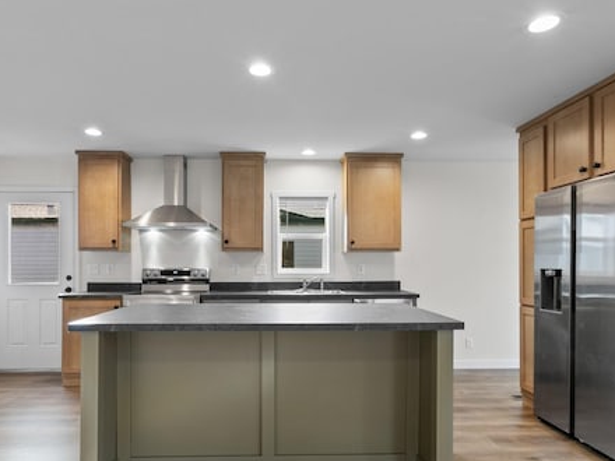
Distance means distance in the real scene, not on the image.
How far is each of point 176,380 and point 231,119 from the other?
7.19 feet

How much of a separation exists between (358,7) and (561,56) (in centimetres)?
135

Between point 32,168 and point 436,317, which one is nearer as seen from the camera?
point 436,317

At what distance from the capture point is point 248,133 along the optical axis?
4.57 m

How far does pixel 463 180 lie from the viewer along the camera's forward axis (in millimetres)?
5905

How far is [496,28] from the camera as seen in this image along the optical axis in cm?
259

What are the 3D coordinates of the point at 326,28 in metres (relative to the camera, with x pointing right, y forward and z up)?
(0.09, 2.55, 0.99)

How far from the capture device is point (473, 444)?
10.8ft

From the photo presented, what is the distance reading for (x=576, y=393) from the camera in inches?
132

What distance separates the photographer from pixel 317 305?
3.53 meters

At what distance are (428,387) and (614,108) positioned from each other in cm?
209

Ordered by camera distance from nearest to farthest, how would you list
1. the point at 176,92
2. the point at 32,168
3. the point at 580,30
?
the point at 580,30 → the point at 176,92 → the point at 32,168

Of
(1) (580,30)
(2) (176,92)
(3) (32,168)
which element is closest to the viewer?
(1) (580,30)

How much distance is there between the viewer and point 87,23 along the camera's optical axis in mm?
2424

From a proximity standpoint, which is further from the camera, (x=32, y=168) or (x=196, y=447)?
(x=32, y=168)

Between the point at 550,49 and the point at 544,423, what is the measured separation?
260 cm

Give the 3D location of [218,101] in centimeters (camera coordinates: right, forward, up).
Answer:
(-64, 364, 92)

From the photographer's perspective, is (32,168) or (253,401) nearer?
(253,401)

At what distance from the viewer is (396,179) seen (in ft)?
17.9

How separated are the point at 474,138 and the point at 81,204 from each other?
13.0 ft

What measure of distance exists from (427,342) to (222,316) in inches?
43.8

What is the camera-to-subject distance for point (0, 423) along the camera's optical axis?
3.59m

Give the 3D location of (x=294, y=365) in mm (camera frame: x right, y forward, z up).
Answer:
(-78, 2851, -767)
